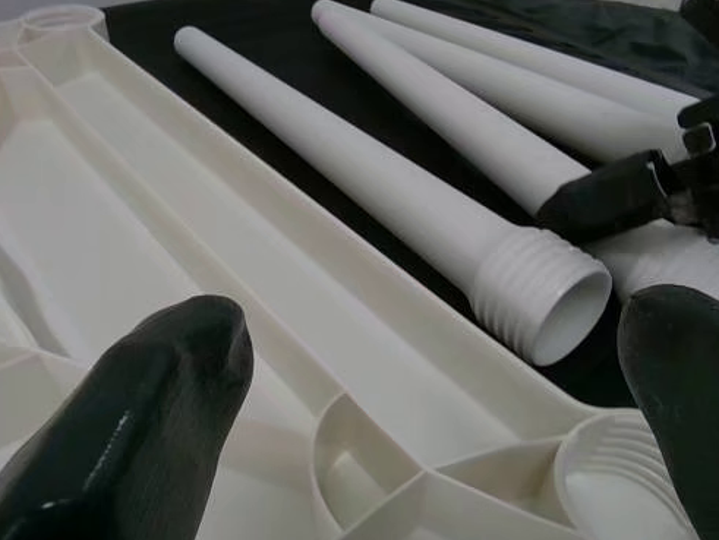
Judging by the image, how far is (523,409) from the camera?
0.196 metres

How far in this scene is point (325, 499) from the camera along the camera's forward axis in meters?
0.177

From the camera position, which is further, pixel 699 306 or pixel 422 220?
pixel 422 220

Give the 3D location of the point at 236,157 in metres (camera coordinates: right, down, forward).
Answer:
(-0.061, -0.057, 0.304)

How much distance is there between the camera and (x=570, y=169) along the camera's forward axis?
0.283 meters

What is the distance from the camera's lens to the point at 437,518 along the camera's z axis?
0.553 feet

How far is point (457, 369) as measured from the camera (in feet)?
0.706

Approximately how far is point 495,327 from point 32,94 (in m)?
0.317

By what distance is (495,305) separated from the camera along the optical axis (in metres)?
0.228

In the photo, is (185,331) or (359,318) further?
(359,318)

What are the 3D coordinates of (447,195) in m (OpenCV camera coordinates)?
(0.041, -0.034, 0.274)

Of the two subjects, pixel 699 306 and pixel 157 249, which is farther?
pixel 157 249

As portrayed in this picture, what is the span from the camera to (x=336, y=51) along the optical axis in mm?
502

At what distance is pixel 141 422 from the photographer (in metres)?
0.064

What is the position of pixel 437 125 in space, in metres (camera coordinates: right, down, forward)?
(0.048, -0.089, 0.366)

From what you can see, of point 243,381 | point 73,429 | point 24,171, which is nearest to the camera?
point 73,429

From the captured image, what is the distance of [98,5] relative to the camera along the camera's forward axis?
51.7 centimetres

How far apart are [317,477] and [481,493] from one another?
0.162ft

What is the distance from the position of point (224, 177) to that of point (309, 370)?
13.6cm

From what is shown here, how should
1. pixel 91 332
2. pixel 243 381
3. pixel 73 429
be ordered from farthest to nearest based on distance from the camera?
pixel 91 332
pixel 243 381
pixel 73 429

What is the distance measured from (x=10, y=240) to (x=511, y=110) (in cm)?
29.9

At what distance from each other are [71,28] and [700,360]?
449 mm

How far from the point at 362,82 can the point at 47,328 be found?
0.305 meters
